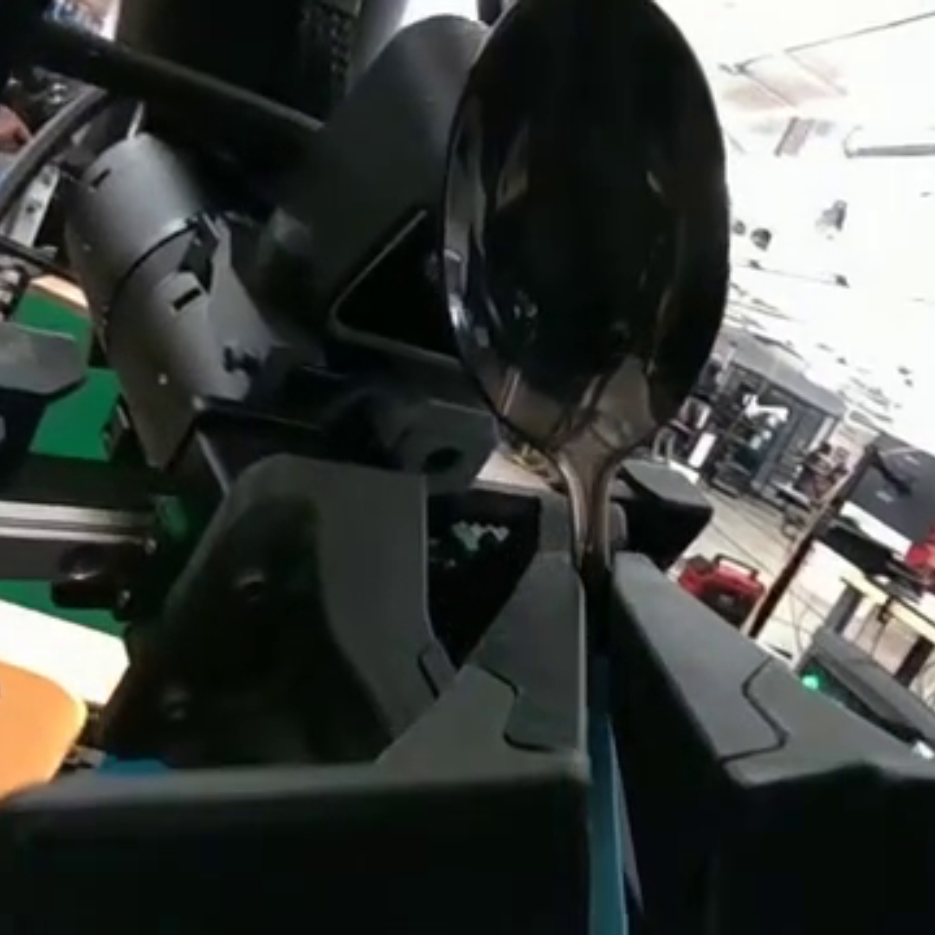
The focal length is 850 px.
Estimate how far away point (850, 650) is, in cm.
359.1
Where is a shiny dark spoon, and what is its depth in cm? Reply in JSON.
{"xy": [577, 219], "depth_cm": 10.7}
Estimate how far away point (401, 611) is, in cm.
12.7
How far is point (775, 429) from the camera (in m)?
4.691
